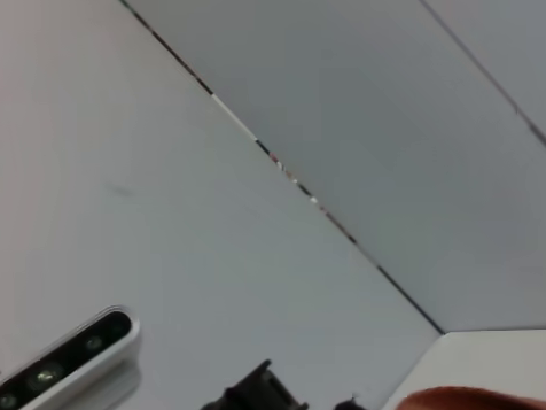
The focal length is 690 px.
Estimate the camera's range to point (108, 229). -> 33.6 in.
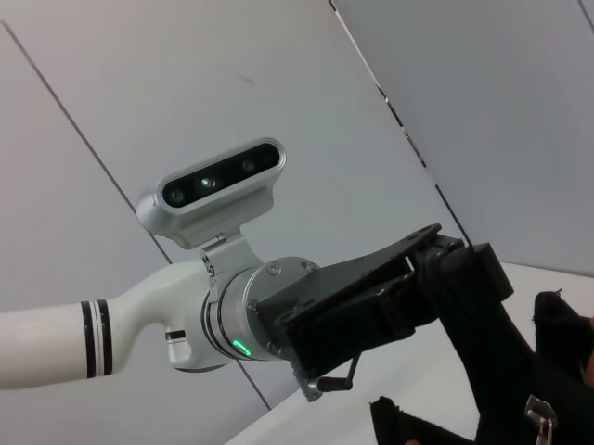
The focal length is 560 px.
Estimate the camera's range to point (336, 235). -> 34.6 in.
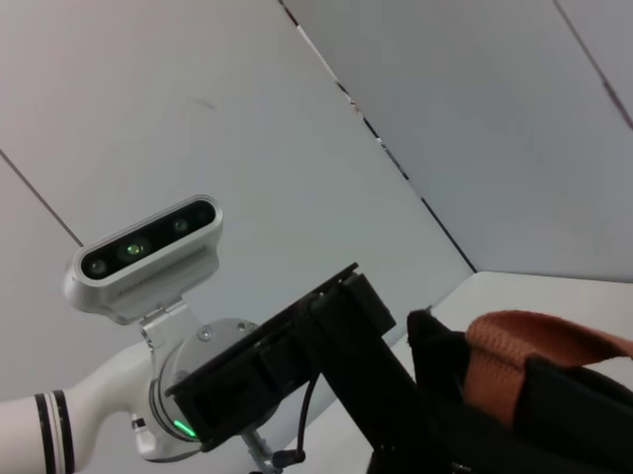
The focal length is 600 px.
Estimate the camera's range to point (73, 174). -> 30.5 in.
